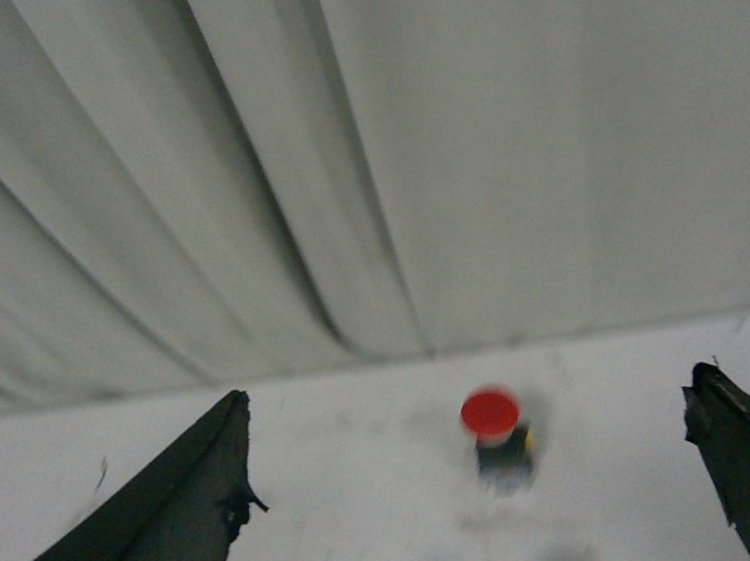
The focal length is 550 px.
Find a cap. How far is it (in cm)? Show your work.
Pixel: (489, 414)
Opposite edges: (473, 432), (511, 394)
Size in the image = sqrt((511 - 473)**2 + (432 - 394)**2) = 54 px
Real size ~ 3.5 cm
Depth = focal length * real size / size in the image = 550 * 3.5 / 54 = 35.6 cm
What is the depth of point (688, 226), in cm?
35.9
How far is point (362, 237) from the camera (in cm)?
38.0
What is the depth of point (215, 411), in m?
0.090
